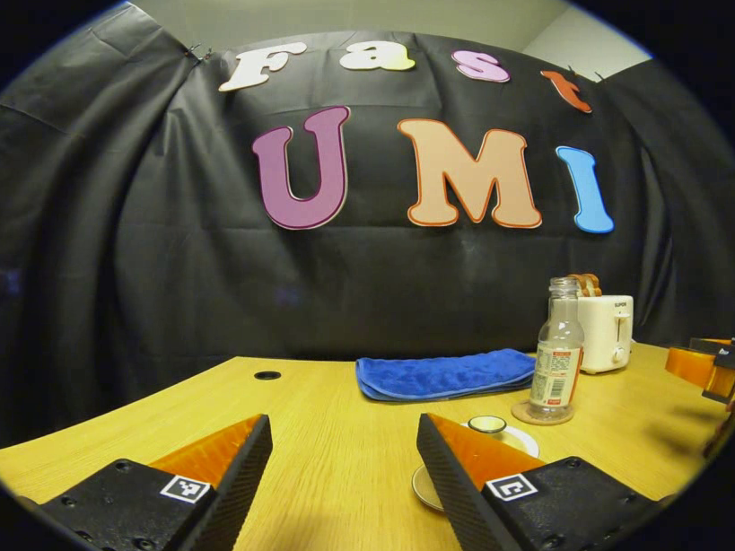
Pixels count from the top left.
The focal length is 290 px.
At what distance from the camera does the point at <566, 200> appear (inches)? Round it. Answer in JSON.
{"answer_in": 24}
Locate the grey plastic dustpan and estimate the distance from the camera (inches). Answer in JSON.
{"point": null, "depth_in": null}
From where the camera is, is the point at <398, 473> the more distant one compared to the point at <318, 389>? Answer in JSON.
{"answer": false}
